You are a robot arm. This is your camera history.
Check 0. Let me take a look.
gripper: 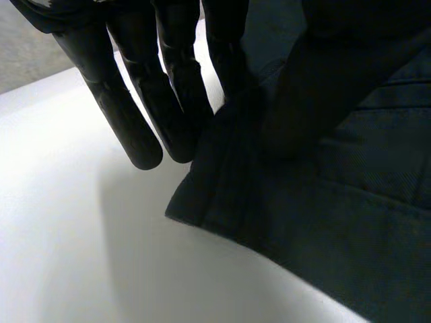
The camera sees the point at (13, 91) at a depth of 458 millimeters.
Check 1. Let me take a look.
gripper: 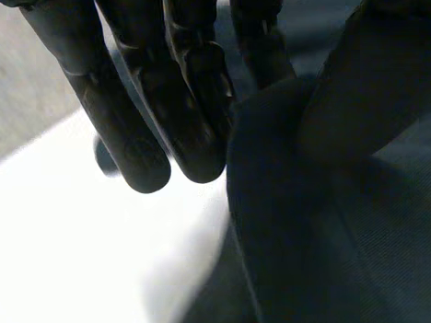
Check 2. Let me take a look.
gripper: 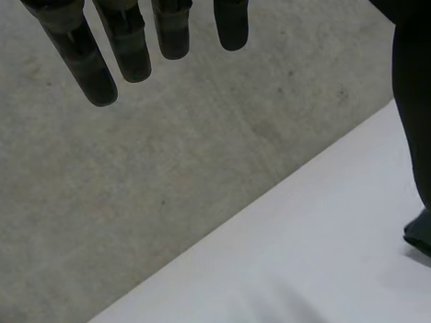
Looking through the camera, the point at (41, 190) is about 634 millimeters away.
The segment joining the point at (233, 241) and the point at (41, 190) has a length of 338 millimeters.
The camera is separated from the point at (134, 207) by 667 millimeters.
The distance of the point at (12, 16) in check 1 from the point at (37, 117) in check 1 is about 139 millimeters.
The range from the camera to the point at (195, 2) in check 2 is 670 millimeters.
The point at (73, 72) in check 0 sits 440 millimeters from the camera.
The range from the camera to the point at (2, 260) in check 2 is 627 millimeters.
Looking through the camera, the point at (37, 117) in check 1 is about 569 millimeters away.
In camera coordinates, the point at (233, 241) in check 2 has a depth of 595 millimeters.
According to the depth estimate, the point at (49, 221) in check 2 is 639 millimeters from the camera.
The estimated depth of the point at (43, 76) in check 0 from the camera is 477 millimeters.
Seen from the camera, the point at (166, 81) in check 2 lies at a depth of 667 millimeters.
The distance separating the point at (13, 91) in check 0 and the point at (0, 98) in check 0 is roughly 29 millimeters.
